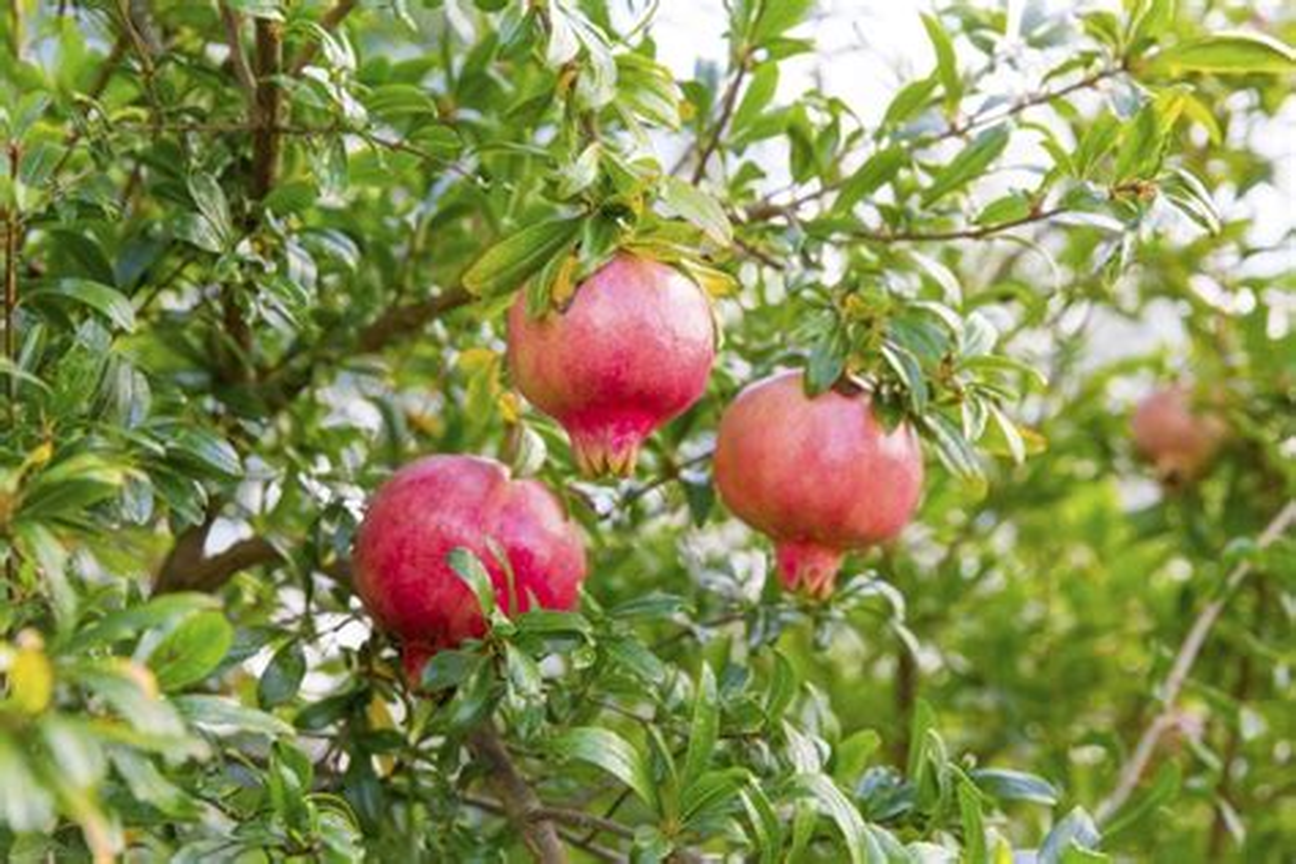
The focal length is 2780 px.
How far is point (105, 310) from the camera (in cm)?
106.8
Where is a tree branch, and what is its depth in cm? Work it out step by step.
Location: (936, 140)
Opposite edges: (747, 217), (1122, 66)
Size in pixels = √((1122 − 747)² + (217 − 66)²) = 404 px
True size ≈ 18.4 cm
Distance from the camera = focal length × true size ÷ size in pixels = 2780 × 18.4 ÷ 404 = 126.6 cm
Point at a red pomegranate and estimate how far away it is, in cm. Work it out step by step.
Location: (447, 526)
Opposite edges: (356, 578), (572, 523)
Size in pixels = √((572 − 356)² + (578 − 523)²) = 223 px
True size ≈ 9.1 cm
Distance from the camera = focal length × true size ÷ size in pixels = 2780 × 9.1 ÷ 223 = 113.4 cm
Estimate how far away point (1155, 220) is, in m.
1.138
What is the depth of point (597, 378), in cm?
107.3
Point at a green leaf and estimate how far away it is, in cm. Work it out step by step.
Location: (140, 619)
Opposite edges: (66, 643), (211, 597)
Size in pixels = √((211 − 66)² + (643 − 597)²) = 152 px
True size ≈ 4.9 cm
Distance from the camera = focal length × true size ÷ size in pixels = 2780 × 4.9 ÷ 152 = 89.6 cm
